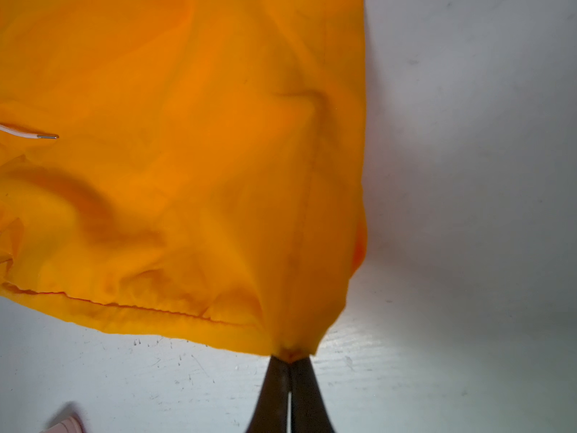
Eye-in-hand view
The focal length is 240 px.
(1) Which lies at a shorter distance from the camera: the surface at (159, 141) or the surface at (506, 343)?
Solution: It looks like the surface at (506, 343) is nearer.
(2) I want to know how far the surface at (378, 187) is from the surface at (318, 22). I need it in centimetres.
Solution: Looks like 8.9 centimeters.
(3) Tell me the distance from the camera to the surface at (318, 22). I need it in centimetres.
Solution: Roughly 12.9 centimeters from the viewpoint.
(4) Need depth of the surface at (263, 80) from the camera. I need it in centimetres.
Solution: About 14.0 centimeters.
